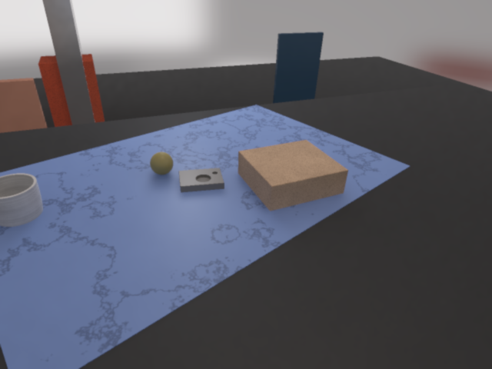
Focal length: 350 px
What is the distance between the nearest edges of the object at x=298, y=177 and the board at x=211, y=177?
32 millimeters
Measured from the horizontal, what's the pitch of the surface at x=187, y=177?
0 degrees
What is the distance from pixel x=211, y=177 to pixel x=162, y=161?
87 millimeters
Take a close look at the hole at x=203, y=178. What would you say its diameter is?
26 millimeters
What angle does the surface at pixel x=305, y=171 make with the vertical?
90 degrees
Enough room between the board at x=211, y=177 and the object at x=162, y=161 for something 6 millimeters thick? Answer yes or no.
Yes
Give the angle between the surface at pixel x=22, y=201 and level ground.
89 degrees
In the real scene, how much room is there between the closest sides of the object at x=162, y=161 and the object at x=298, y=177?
113 millimeters
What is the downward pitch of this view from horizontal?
32 degrees
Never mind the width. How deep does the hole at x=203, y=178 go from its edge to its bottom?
6 millimeters
